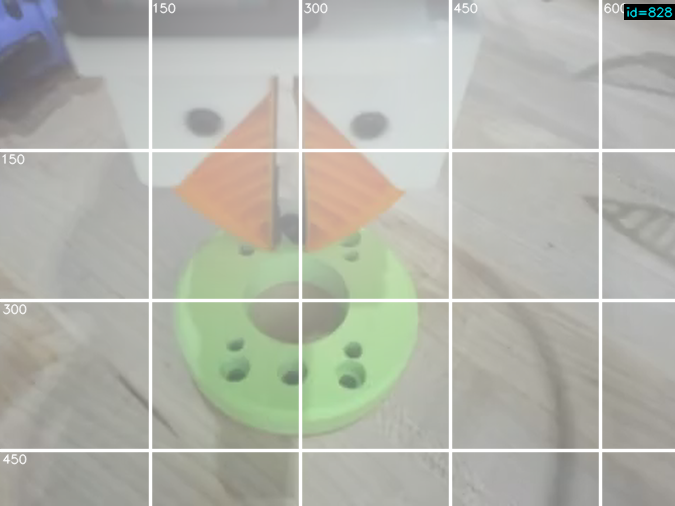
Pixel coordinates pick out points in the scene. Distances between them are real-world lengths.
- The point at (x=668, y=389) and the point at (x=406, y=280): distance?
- 0.11 meters.
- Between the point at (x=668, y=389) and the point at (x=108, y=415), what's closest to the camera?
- The point at (x=108, y=415).
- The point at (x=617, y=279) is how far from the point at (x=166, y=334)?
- 0.19 meters.
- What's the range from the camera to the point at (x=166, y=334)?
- 0.19 meters.
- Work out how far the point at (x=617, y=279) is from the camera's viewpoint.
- 0.23 meters.
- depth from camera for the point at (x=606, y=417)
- 0.19 meters.
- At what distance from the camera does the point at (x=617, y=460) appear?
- 0.18 meters.
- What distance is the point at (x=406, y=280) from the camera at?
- 0.19 meters.
